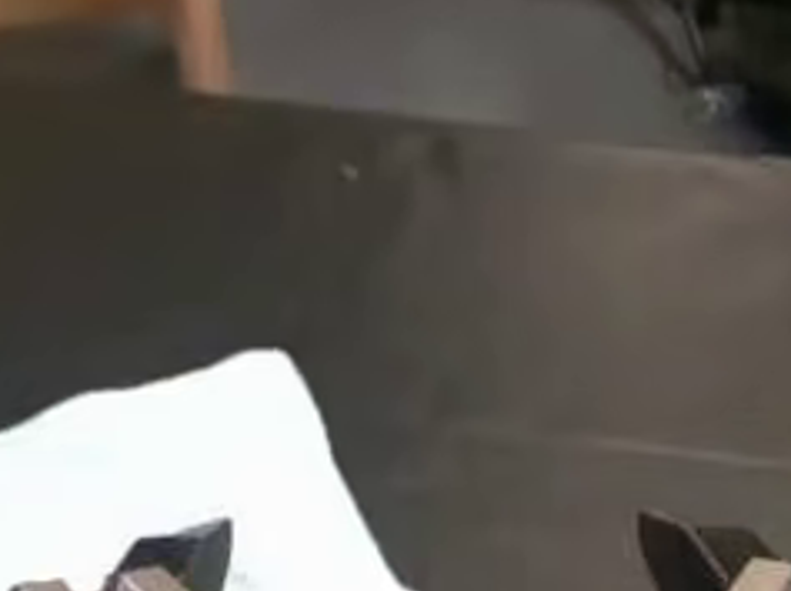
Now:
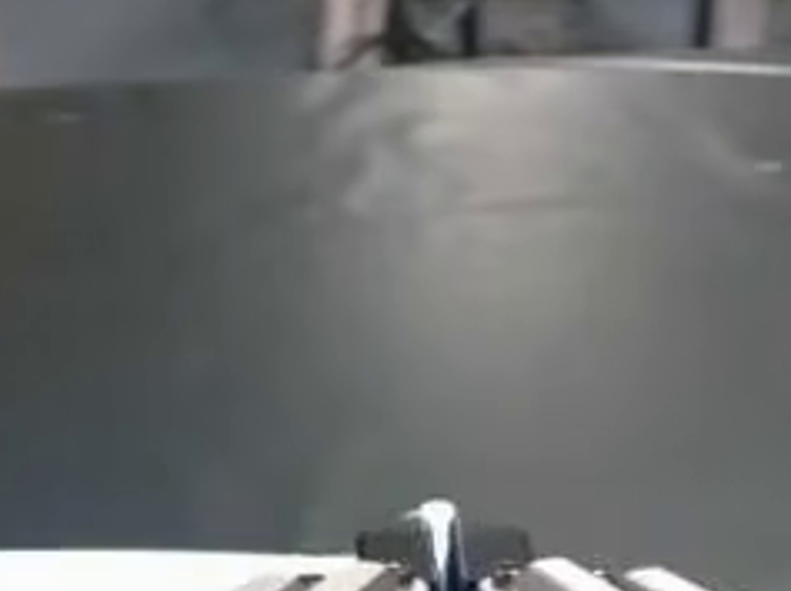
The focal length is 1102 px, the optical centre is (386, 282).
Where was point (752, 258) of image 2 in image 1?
out of view
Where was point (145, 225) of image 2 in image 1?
[451, 406]
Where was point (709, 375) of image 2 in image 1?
out of view
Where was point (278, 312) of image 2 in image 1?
out of view
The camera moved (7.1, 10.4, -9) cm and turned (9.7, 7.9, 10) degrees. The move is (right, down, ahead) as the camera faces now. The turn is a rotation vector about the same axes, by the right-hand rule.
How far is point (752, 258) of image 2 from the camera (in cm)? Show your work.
In image 1: out of view, so can't triangulate
Depth by eye ≈ 34.5 cm
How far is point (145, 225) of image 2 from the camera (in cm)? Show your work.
In image 1: (451, 406)
Lens distortion: small
Without the rotation = (451, 406) rotated by (-9.7, -7.9, -10) degrees = (337, 599)
Parallax in y = 599 − 225 = 374 px
Pixels from centre = 599 − 282 = 317 px
Depth = (focal length × move down − pixels from centre × move ahead) ÷ parallax = (1102 × 10.4 − 317 × (-9)) ÷ 374 = (11460.8 − (-2853)) ÷ 374 = 14313.8 ÷ 374 = 38.3 cm
